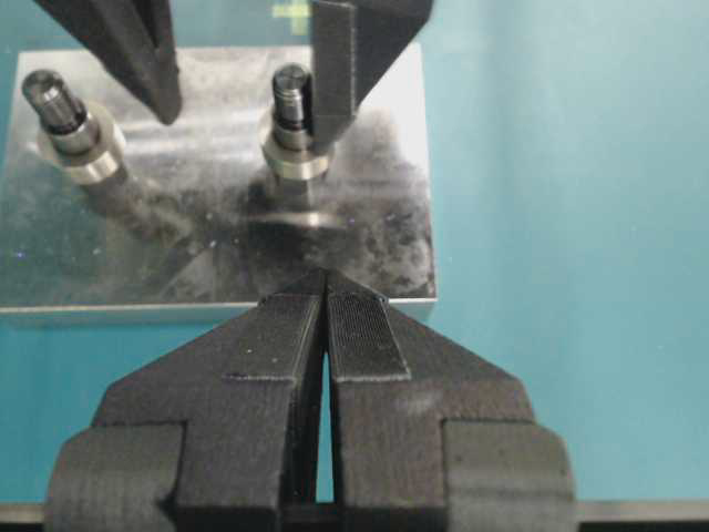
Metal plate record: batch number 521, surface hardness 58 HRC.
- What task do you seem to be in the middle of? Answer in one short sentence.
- I seem to be working with a metal part on a plate, perhaps placing or removing a piece on a post.
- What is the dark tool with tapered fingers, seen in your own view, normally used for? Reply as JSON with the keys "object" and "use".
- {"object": "gripper", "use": "grasping and holding objects"}
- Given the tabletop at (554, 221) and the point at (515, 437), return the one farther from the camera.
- My answer is the tabletop at (554, 221).
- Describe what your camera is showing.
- Dark gripper fingers are positioned over a shiny metal plate with two upright metal posts, which rests on a teal surface.
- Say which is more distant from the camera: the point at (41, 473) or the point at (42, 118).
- My answer is the point at (41, 473).
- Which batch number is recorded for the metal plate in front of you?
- Batch number 521
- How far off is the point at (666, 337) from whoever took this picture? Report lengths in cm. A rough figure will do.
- The depth is 25 centimeters.
